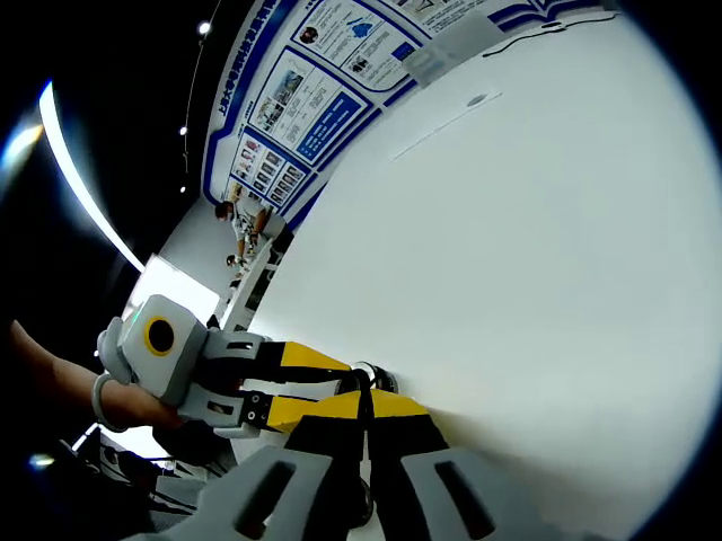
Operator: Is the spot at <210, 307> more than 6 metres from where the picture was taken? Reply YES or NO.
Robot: NO.
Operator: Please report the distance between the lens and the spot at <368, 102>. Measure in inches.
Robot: Around 68.8 inches.
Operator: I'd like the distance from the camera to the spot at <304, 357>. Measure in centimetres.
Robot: Its depth is about 14.5 centimetres.
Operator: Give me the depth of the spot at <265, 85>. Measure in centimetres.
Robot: Around 169.9 centimetres.
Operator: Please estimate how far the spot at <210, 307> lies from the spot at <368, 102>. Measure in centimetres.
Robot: Looks like 414.3 centimetres.
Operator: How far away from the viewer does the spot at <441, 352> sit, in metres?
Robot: Depth: 0.128 metres.
